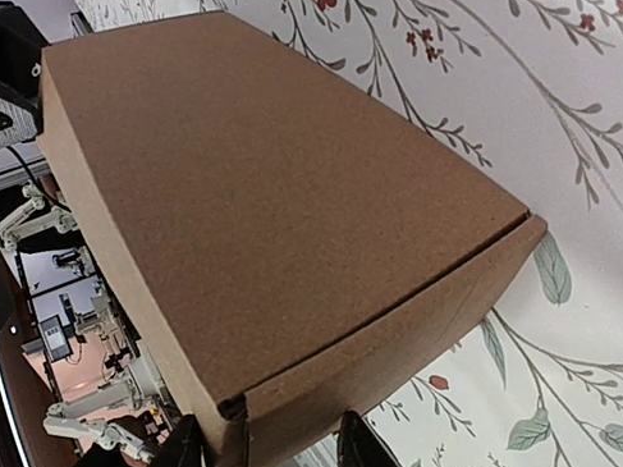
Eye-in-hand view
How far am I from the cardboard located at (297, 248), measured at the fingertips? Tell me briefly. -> The Euclidean distance from the gripper fingertips to the cardboard located at (297, 248) is 1.8 in.
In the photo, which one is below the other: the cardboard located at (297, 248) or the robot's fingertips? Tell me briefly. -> In the photo, the robot's fingertips are below the cardboard located at (297, 248).
